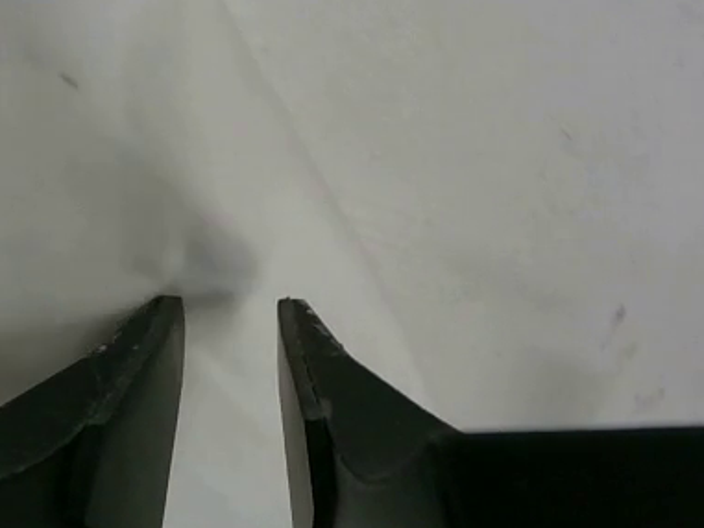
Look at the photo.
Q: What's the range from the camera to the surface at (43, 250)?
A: approx. 5.4in
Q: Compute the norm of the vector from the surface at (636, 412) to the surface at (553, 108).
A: approx. 8.4in
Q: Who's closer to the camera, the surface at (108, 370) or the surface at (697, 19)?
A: the surface at (108, 370)
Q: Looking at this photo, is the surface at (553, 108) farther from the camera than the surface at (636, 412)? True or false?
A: false
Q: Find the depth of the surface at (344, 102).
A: approx. 7.5in
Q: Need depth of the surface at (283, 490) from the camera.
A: approx. 8.3in
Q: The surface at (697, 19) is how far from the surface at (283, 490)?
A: approx. 11.2in
